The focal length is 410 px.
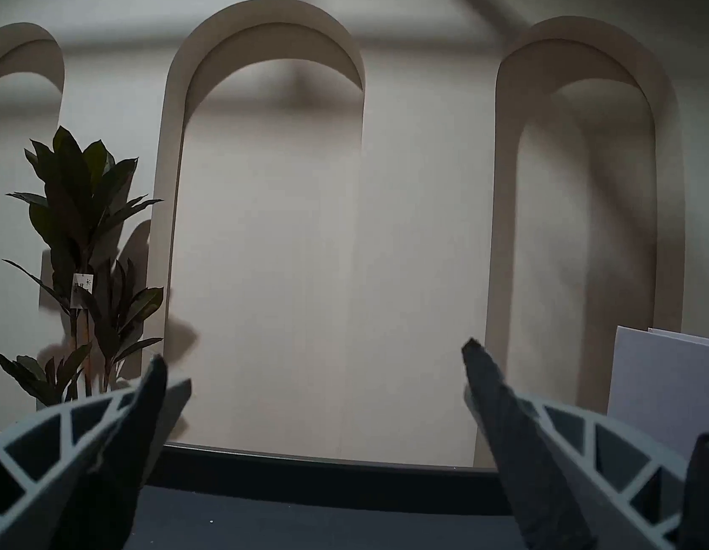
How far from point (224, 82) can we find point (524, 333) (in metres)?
1.67

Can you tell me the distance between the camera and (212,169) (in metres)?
1.72

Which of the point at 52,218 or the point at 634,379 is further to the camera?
the point at 52,218

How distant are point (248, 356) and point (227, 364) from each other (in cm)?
9.6

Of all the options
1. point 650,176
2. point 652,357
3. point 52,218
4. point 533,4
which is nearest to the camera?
point 652,357

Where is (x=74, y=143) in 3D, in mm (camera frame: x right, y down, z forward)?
(-905, -429, 1202)

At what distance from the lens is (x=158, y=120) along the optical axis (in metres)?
1.53

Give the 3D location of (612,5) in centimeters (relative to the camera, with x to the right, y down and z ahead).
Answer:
(108.2, -111.1, 151.4)

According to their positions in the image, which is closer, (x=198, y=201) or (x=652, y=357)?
(x=652, y=357)

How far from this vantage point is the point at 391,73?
152.0cm

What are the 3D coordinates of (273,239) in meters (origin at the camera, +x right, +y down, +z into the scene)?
(-0.335, -0.148, 1.707)

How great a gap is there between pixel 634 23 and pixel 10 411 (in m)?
3.29

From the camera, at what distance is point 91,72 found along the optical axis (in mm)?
1534

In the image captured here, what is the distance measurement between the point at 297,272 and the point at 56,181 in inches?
36.85

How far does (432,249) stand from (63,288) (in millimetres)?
1330

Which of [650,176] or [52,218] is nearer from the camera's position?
[52,218]

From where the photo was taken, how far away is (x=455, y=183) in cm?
150.7

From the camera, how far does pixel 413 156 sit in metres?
1.51

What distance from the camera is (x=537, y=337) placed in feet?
5.52

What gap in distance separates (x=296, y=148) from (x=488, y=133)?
0.77 meters

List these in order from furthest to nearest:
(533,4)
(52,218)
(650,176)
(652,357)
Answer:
(650,176) > (533,4) > (52,218) > (652,357)

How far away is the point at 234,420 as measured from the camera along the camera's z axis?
5.572 feet

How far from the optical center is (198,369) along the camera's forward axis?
1.71 m
